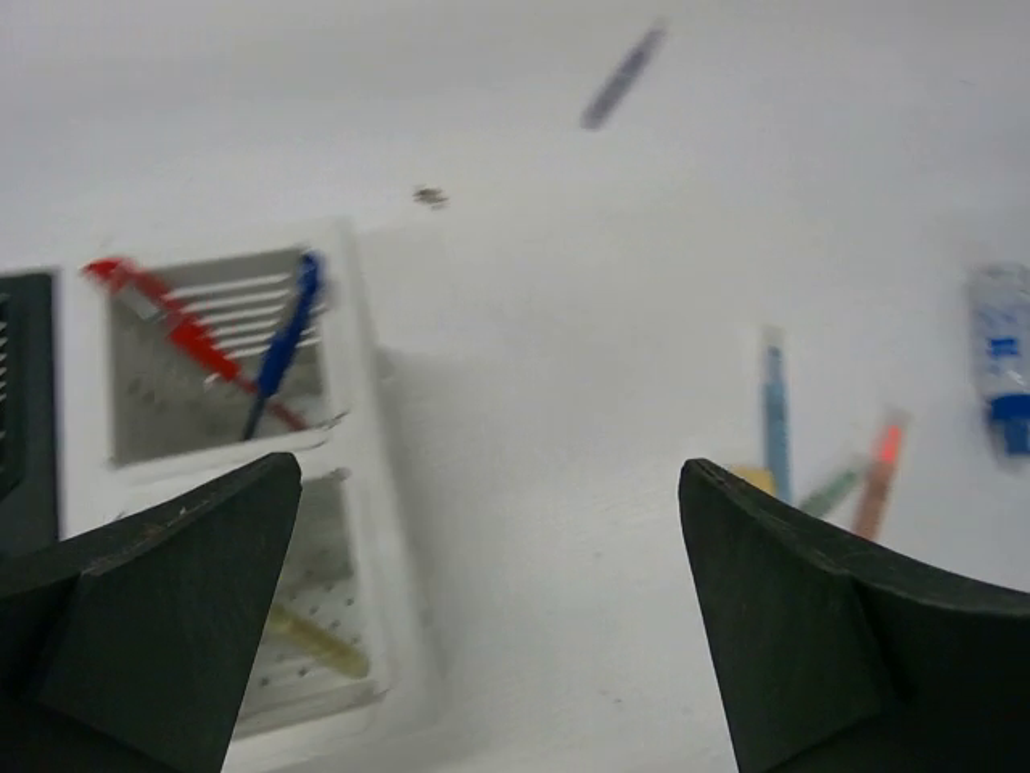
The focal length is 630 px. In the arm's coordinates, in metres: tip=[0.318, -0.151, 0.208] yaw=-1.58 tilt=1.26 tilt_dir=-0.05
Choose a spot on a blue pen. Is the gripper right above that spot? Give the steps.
Blue pen: pixel (280, 350)
Spot straight below the gripper: (450, 564)
Gap right in the image ≈ -0.072 m
Gap up in the image ≈ 0.064 m
Image right, in the arm's axes = (cos(yaw), sin(yaw)) = (cos(-1.58), sin(-1.58)) = (-0.009, -1.000)
Image up, in the arm's axes = (-sin(yaw), cos(yaw)) = (1.000, -0.009)
Move = gap right × image right + gap up × image up = -0.072 × (-0.009, -1.000) + 0.064 × (1.000, -0.009) = (0.065, 0.071) m
Goal = tip + move = (0.318, -0.151) + (0.065, 0.071) = (0.383, -0.080) m
Distance to move = √(0.065² + 0.071²) = 0.096 m
Lined up (within 0.02 m)? 0.096 ≥ 0.02, so no
